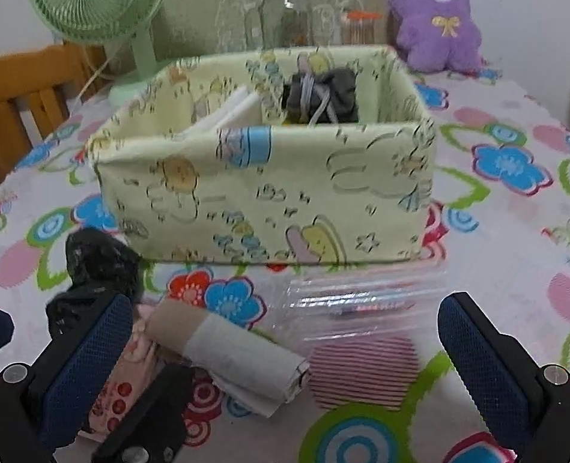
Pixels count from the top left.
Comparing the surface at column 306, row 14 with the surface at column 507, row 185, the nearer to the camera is the surface at column 507, row 185.
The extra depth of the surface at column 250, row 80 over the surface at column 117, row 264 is 78 millimeters.
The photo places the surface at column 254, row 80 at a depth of 295 millimeters.
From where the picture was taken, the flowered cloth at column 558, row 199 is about 250 millimeters away.
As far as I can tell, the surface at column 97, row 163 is 185 millimeters from the camera.
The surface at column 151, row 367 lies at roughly 187 millimeters from the camera.
